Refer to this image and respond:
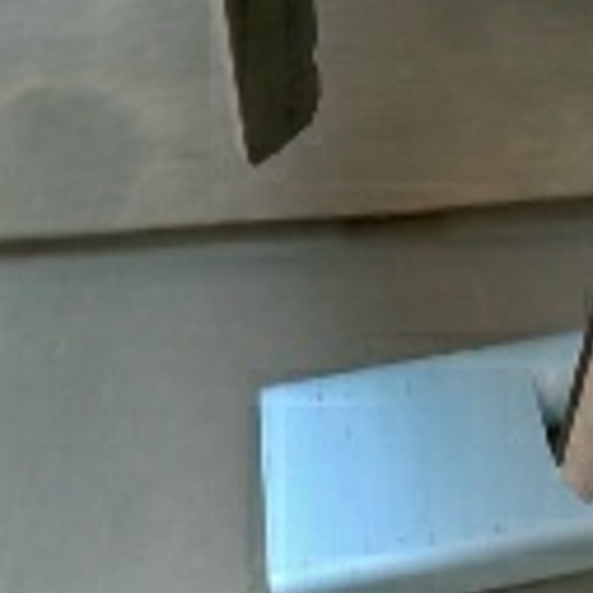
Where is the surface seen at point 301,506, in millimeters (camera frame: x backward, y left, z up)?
(-183, -1, -40)

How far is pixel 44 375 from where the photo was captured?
0.243m

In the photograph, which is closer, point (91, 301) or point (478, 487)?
point (478, 487)

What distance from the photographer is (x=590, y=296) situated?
0.759ft

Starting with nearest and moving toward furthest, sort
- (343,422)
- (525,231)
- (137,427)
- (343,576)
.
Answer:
1. (343,576)
2. (343,422)
3. (137,427)
4. (525,231)

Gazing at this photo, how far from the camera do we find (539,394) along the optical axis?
193 millimetres

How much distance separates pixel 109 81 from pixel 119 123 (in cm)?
1.0

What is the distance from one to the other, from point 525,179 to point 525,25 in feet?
0.123

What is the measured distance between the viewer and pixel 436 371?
0.654ft

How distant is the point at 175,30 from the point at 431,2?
85mm

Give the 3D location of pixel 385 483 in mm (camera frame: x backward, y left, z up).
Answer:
(-183, -23, -36)

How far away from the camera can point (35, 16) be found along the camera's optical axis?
0.259 m

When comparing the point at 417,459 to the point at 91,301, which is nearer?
the point at 417,459

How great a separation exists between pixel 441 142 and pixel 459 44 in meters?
0.024

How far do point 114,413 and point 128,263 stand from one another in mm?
48

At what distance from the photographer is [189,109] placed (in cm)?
25.6

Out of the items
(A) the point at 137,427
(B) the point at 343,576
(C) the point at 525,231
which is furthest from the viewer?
(C) the point at 525,231

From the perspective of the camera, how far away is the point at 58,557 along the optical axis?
20.7 centimetres

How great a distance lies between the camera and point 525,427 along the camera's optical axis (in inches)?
7.33

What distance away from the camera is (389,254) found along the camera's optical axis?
0.252m

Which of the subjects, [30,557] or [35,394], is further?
[35,394]

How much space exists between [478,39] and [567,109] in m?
0.035

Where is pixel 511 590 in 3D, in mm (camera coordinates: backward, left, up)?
(-183, -57, -58)
